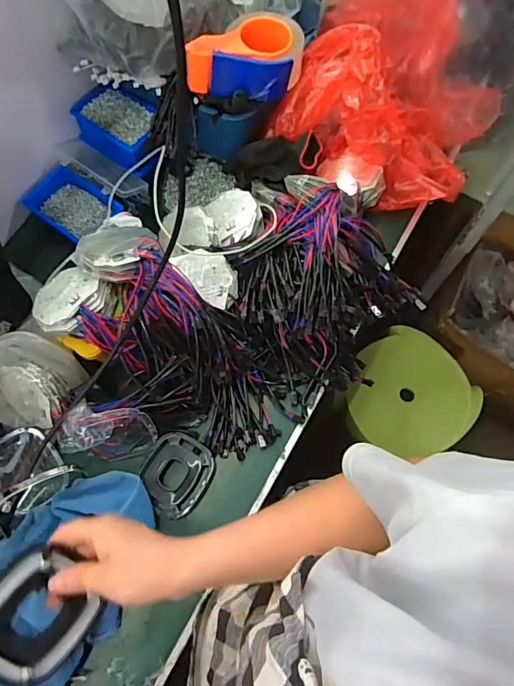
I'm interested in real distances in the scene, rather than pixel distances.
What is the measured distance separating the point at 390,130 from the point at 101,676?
86.1 cm

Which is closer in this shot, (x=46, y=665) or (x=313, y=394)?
(x=46, y=665)

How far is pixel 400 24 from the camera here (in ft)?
2.354

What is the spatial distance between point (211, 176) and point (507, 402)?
0.908m

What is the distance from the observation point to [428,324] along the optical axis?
1.174 meters

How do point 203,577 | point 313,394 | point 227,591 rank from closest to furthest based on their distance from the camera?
point 203,577
point 227,591
point 313,394

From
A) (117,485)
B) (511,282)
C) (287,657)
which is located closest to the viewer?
(287,657)

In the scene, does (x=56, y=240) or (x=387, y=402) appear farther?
(x=387, y=402)

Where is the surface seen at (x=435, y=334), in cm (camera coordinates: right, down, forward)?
(44.2, -1.9, 114.9)

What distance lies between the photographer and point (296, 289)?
643 millimetres

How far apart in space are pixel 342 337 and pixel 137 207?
1.322 feet

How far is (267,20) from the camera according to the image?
67.3 cm

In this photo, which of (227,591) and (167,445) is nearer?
(227,591)

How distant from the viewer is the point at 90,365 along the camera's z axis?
0.636m

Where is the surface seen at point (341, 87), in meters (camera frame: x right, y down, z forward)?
(0.123, -0.373, 0.697)

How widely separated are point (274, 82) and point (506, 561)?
688mm

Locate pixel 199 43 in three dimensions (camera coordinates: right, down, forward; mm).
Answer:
(-81, -415, 655)

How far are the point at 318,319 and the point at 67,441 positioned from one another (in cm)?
38.1

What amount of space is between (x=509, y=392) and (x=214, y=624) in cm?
95.8

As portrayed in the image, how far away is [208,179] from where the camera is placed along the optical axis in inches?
32.19

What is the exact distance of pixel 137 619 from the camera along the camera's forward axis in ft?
1.905

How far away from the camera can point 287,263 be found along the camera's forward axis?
65.1 centimetres

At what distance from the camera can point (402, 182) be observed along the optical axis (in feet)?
2.594
